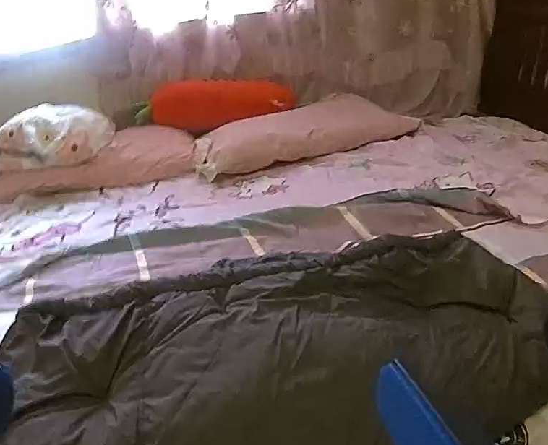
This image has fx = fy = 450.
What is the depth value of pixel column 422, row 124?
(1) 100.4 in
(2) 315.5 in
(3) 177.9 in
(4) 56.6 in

(4)

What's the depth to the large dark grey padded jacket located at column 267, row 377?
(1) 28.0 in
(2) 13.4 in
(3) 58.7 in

(2)

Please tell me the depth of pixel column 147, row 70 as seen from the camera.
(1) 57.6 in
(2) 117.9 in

(1)

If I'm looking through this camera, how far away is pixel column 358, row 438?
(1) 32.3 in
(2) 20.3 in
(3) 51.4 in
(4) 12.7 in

(4)

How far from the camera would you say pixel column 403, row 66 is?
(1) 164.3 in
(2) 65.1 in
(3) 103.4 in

(2)

